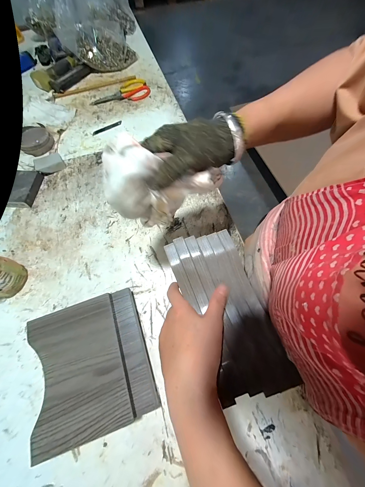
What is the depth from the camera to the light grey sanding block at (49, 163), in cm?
51.3
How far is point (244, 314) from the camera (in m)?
0.230
